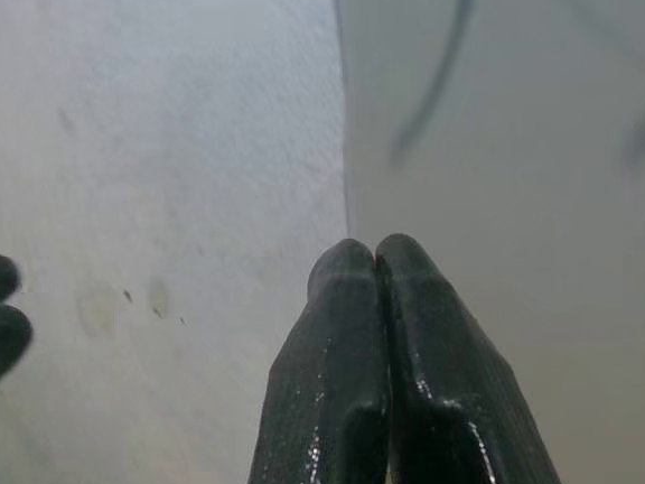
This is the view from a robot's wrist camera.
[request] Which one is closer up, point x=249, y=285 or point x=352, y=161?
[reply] point x=352, y=161
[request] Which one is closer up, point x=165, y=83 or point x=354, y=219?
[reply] point x=354, y=219
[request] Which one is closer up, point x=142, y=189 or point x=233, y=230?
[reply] point x=233, y=230
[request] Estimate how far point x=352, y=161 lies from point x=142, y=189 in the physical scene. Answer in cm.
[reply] 13.0 centimetres
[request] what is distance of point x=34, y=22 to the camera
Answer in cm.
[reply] 25.2 centimetres
